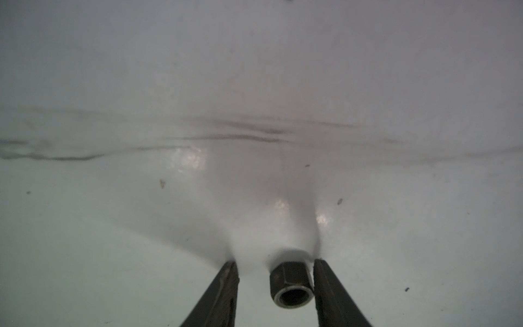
[INFO] sideways move to the black nut: 0.4 inches right
